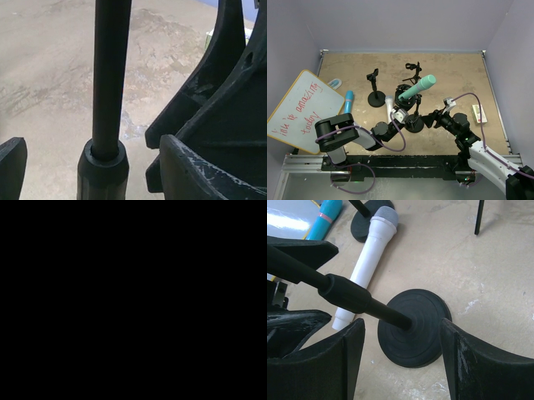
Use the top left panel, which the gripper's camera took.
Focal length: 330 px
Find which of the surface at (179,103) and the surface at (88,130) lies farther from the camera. The surface at (88,130)
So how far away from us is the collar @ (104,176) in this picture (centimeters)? About 13.7 cm
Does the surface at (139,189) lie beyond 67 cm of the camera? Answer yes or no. No
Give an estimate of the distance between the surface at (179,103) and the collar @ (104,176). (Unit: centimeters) About 10.6 cm
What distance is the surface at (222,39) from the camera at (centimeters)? About 22.2 cm
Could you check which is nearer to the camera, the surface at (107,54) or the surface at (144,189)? The surface at (107,54)
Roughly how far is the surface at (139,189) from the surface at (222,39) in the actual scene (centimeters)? About 15.9 cm
